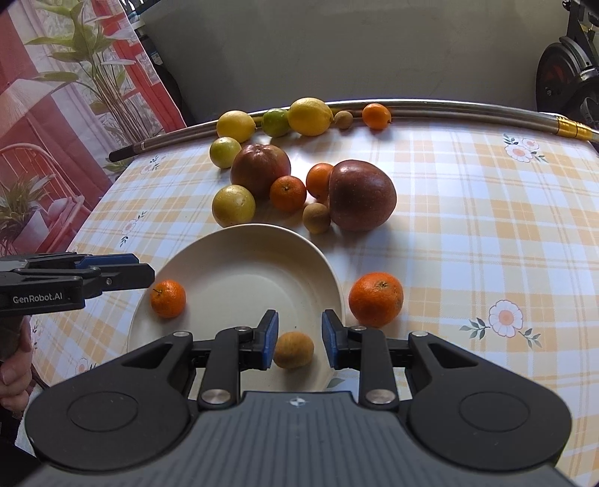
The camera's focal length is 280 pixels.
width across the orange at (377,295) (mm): 40
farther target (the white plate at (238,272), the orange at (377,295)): white plate
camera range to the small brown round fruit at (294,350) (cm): 16.3
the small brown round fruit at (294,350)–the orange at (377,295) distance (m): 0.066
